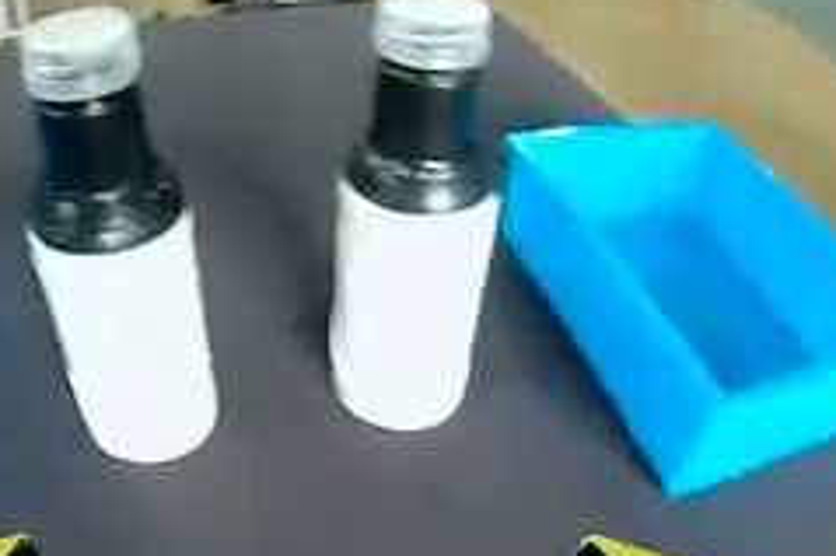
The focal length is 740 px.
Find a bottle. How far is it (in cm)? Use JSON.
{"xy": [113, 225], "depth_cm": 24.8}
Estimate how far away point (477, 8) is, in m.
0.250
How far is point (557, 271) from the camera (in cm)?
40.3
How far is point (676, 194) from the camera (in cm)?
48.0
